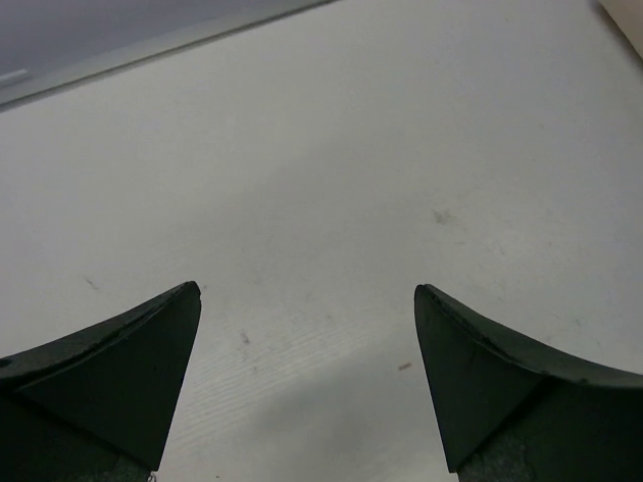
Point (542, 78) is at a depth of 0.40 metres.
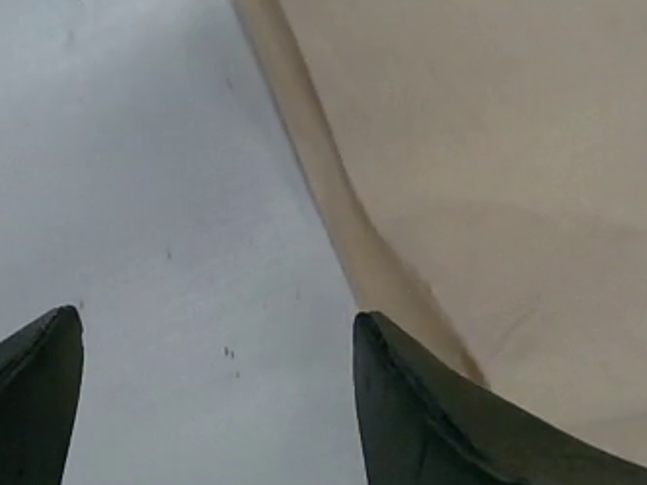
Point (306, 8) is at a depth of 0.30 metres.
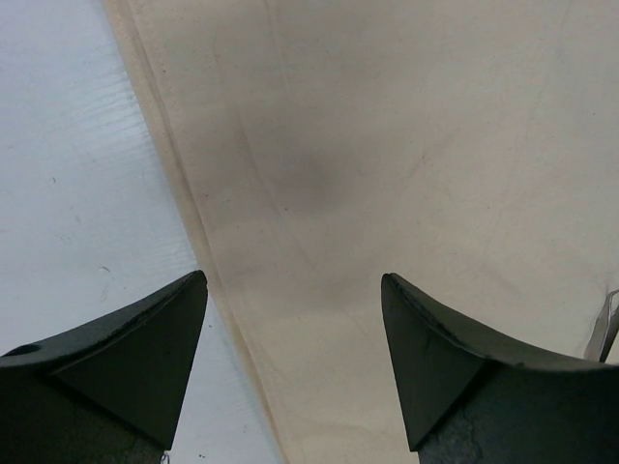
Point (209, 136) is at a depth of 0.19 metres.
